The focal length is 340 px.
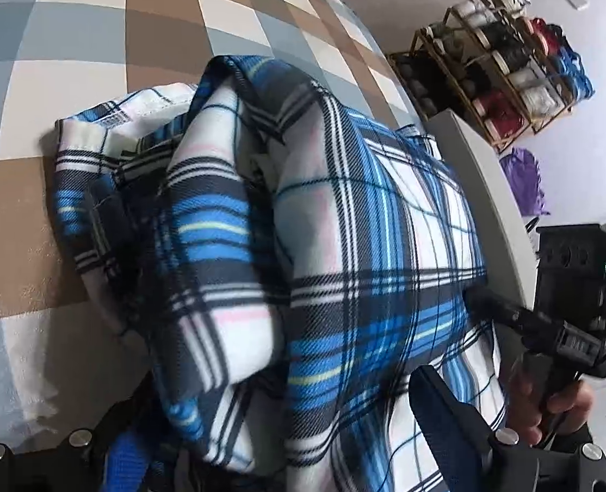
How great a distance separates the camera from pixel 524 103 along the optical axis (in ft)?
3.530

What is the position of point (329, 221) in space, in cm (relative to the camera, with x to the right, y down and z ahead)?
(0.7, -0.6, 8.5)

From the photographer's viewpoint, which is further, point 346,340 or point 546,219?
point 546,219

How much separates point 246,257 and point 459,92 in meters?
1.513

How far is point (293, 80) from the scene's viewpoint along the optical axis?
9.7 cm

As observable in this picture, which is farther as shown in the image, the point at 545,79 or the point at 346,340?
the point at 545,79

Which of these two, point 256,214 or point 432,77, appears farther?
point 432,77

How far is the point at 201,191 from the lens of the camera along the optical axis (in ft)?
0.268

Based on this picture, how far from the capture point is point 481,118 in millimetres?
1233

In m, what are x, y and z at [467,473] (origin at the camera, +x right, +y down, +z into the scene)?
(0.045, 0.059, 0.066)

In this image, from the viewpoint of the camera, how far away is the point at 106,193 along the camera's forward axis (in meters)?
0.123

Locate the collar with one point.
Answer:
(113,127)

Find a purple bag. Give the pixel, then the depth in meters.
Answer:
(524,177), 1.166 meters

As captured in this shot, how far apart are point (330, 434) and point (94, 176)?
0.436ft

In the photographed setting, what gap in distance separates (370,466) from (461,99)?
1527 mm

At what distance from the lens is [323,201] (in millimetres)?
87

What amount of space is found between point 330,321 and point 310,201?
3.1cm

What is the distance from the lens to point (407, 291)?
0.355 ft

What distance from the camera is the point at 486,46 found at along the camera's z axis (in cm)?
107.0
